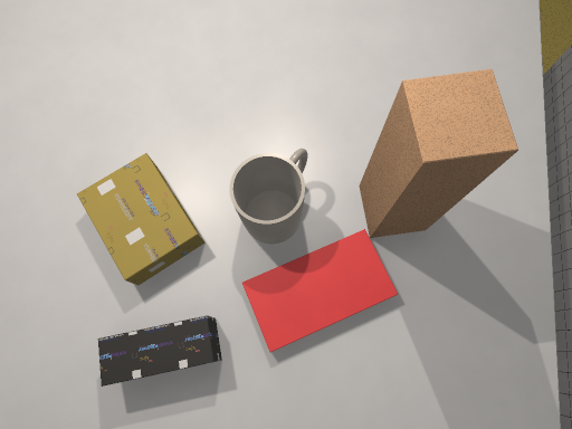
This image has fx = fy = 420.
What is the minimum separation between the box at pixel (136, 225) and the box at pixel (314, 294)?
7.7 centimetres.
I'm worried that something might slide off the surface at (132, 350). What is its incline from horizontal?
0°.
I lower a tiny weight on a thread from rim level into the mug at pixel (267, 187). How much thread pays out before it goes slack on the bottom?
10.5 centimetres.
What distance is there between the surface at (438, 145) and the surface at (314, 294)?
25.8 centimetres.
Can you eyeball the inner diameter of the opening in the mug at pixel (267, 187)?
7.7 centimetres.
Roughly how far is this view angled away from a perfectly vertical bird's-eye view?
17°.
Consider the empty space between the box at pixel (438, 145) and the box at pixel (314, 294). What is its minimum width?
0.6 centimetres.
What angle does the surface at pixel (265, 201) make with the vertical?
90°.
